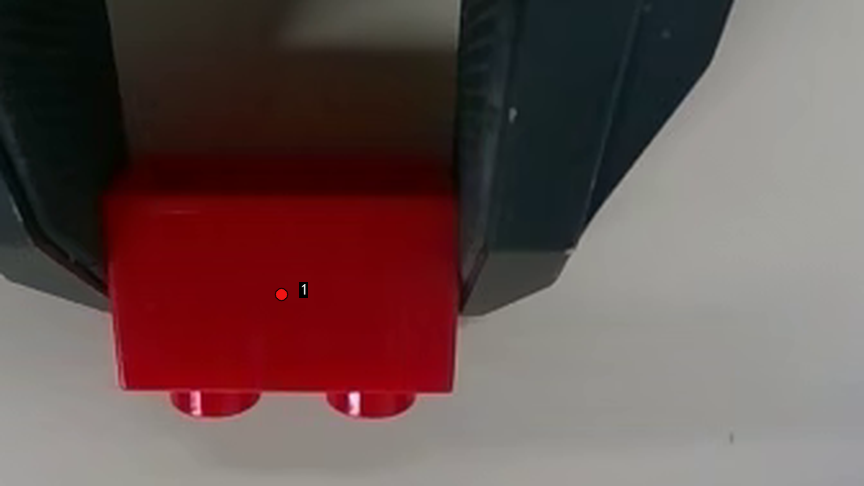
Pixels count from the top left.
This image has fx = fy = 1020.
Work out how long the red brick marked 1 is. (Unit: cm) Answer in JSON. {"value_cm": 3.2}
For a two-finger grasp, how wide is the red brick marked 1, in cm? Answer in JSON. {"value_cm": 2.2}
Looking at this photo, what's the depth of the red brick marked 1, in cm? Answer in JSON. {"value_cm": 9.3}
